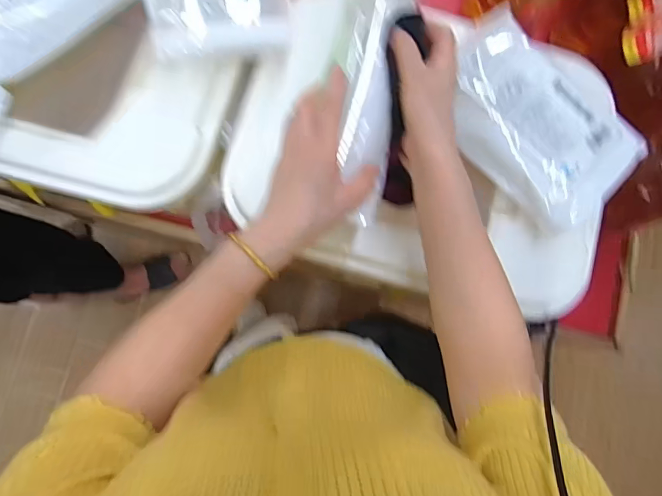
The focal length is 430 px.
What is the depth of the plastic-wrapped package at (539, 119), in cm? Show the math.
Opposite edges: (458, 37), (619, 187)
True size ≈ 24.3 cm
Apparent size = √((619 - 458)² + (187 - 37)²) = 220 px
Depth = focal length · true size / apparent size = 430 · 24.3 / 220 = 47.5 cm
